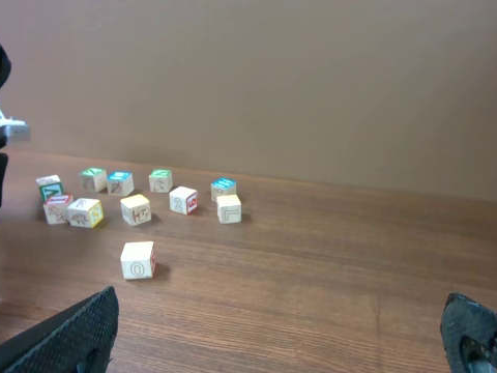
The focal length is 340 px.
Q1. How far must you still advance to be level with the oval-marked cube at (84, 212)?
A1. 31.7 centimetres

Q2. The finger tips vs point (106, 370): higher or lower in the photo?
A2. higher

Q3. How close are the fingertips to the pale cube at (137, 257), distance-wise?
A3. 30.8 centimetres

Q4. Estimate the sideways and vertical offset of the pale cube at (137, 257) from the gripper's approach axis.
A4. left by 15.5 centimetres and down by 14.8 centimetres

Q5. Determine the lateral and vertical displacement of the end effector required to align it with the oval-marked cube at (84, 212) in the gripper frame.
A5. left by 26.4 centimetres and down by 14.7 centimetres

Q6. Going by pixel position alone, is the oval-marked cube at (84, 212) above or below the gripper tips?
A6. above

